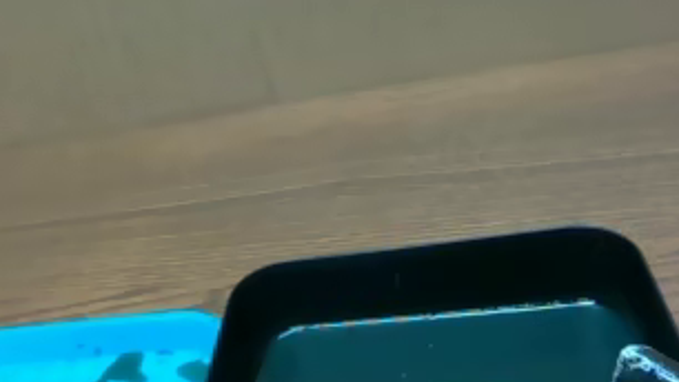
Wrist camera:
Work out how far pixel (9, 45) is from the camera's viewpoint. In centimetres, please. Pixel (9, 45) is at a depth of 65.9 centimetres.
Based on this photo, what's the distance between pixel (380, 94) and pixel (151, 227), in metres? A string stretched from pixel (380, 94) to pixel (151, 227) would measure 0.233 metres.
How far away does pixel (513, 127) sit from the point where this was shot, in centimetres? Measured from the camera, pixel (513, 127) is 53.2 centimetres away.
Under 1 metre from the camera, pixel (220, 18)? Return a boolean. True
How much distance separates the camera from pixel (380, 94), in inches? The range from the camera to pixel (380, 94) is 24.8 inches.
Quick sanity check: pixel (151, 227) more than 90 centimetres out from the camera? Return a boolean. False
